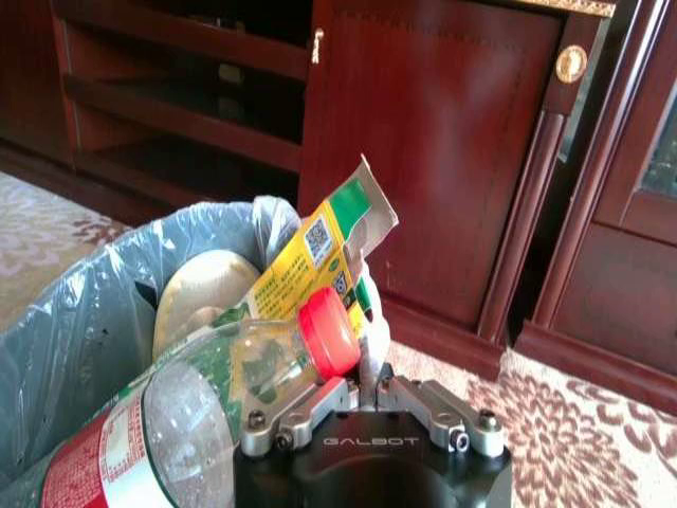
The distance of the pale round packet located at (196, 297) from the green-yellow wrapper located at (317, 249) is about 4.3 inches.
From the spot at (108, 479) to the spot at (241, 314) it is 4.2 inches.
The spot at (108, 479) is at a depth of 5.4 inches.
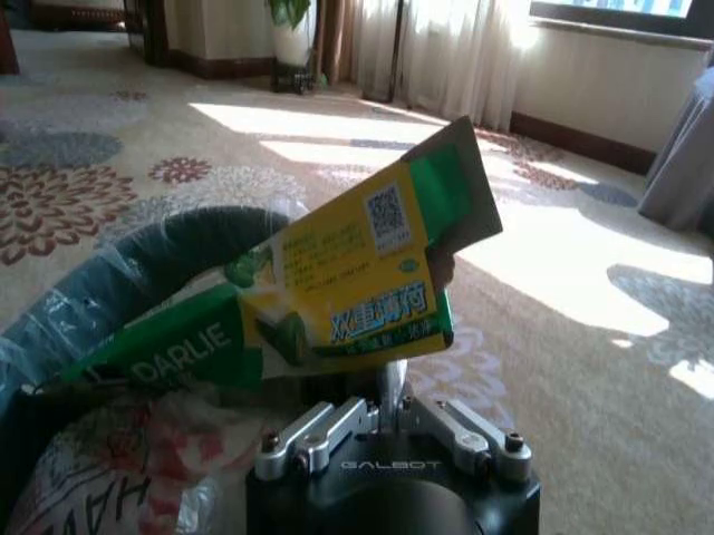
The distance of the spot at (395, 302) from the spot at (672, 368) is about 38.2 inches.
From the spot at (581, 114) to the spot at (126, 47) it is 138.9 inches.
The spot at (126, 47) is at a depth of 121.7 inches.
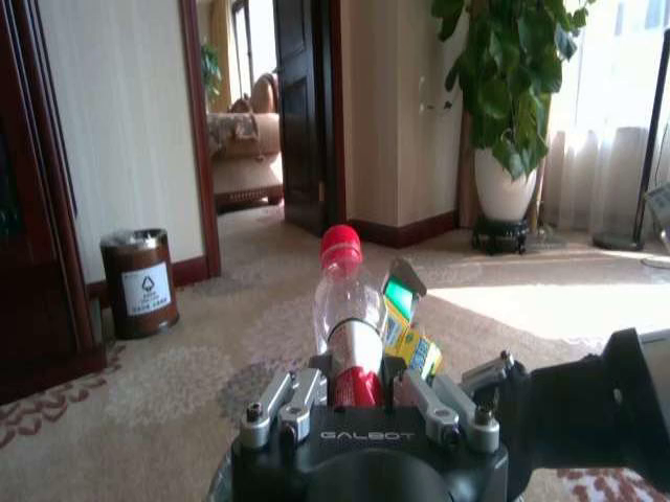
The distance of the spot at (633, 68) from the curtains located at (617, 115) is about 7.6 inches.
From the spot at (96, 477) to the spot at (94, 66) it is 49.1 inches.
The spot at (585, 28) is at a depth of 80.8 inches.
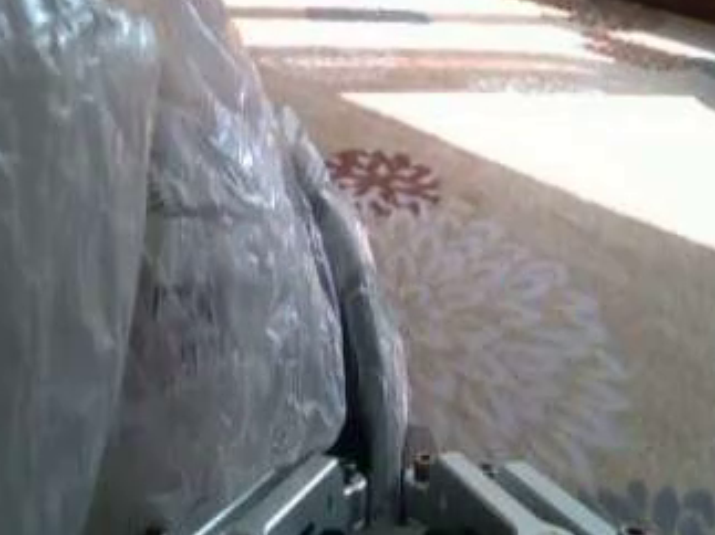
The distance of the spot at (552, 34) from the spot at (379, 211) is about 45.6 inches.
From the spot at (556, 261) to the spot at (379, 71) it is 27.8 inches.
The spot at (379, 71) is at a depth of 65.4 inches.
